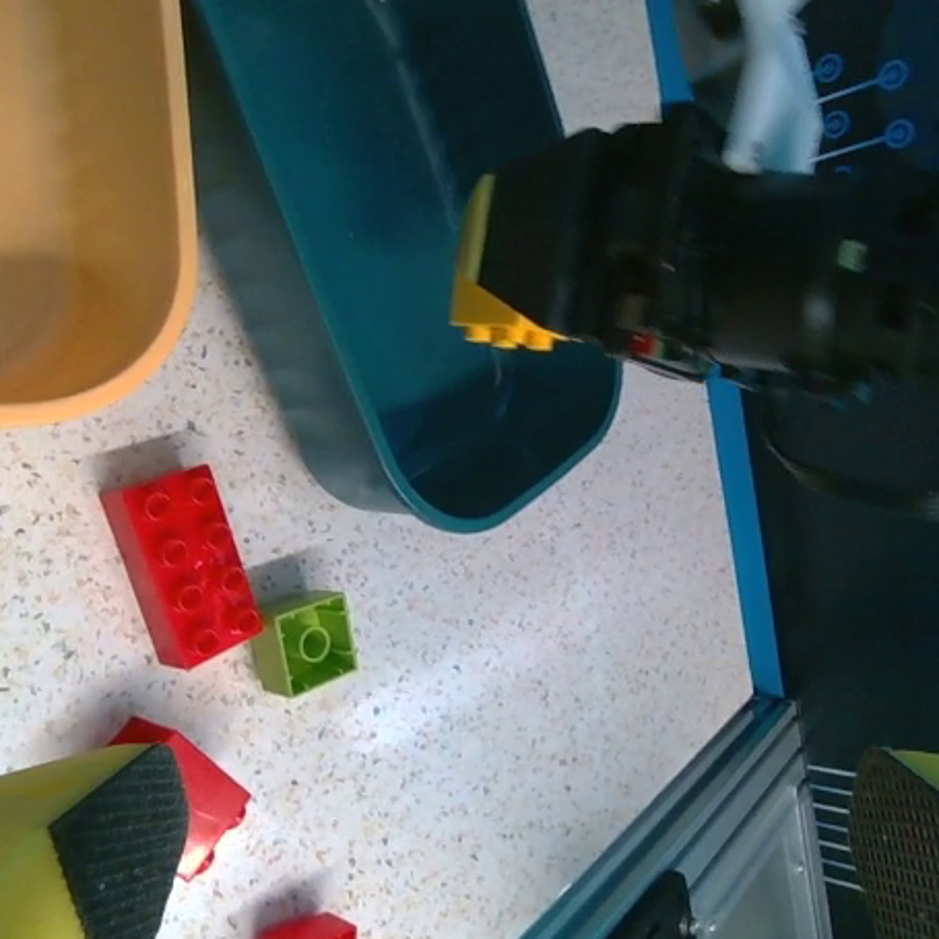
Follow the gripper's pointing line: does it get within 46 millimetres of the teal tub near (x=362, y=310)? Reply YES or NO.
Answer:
NO
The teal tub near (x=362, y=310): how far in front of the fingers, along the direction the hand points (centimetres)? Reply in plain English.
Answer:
The remaining forward travel before the fingers are even with the teal tub near (x=362, y=310) is 27.5 centimetres.
